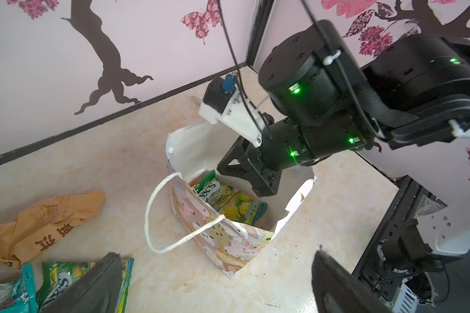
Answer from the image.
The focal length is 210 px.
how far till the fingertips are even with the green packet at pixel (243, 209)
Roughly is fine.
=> 27 centimeters
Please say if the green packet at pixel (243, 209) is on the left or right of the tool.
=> right
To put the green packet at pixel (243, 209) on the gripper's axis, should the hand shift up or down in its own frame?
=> down
